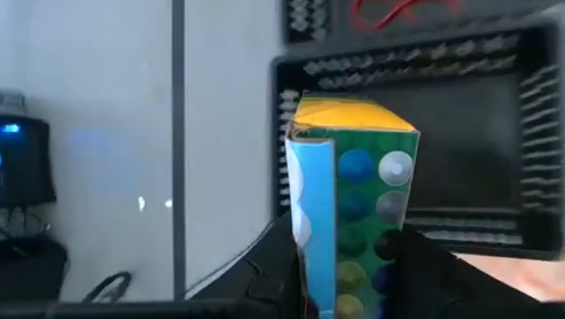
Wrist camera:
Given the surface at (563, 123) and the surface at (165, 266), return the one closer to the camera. The surface at (563, 123)
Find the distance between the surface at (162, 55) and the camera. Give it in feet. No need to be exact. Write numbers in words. Five feet
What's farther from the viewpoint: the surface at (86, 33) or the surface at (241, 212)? The surface at (86, 33)
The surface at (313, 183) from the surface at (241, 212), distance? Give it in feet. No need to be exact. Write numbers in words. Five feet
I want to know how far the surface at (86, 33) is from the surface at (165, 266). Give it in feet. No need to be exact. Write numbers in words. Four feet
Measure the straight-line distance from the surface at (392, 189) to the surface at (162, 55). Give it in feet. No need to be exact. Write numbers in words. Six feet
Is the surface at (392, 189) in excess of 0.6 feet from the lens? No
